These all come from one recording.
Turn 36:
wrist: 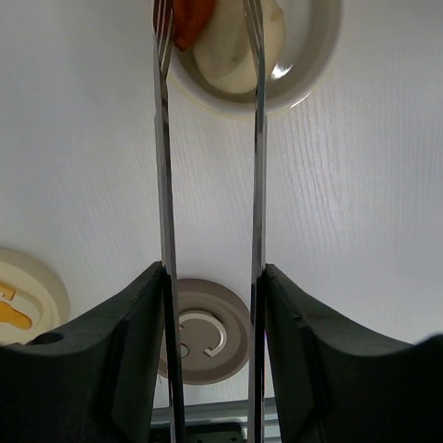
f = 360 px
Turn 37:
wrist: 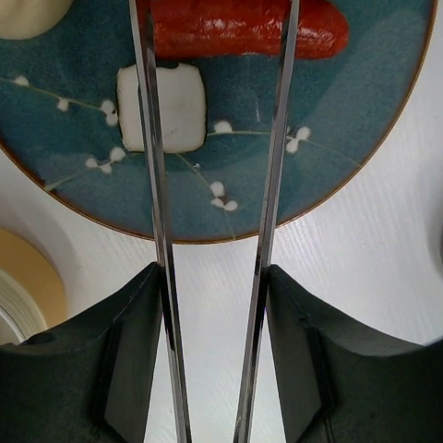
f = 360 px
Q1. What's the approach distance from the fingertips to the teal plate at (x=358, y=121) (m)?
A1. 0.08 metres

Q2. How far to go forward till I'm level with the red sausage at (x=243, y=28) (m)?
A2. 0.08 metres

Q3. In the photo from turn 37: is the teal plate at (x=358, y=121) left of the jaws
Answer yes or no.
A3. no

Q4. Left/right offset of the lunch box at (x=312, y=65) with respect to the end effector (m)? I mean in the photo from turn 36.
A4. right: 0.06 metres

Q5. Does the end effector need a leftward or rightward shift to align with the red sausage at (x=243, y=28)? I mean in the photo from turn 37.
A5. right

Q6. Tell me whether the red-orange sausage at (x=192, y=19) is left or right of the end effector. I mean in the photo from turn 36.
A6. left

